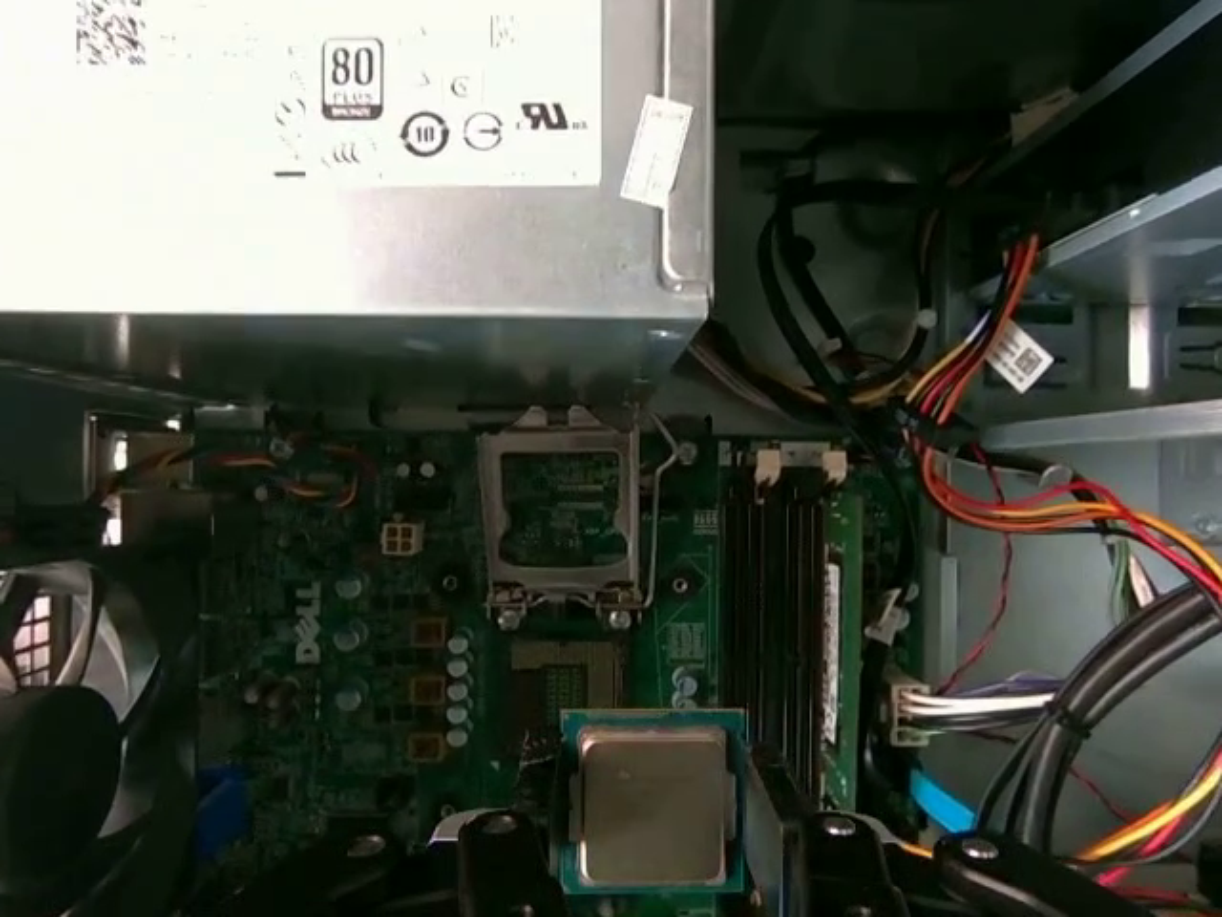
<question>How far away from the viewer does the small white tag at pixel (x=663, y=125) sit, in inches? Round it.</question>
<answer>The depth is 4 in.</answer>
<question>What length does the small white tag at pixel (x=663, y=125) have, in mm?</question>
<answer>My estimate is 16 mm.</answer>
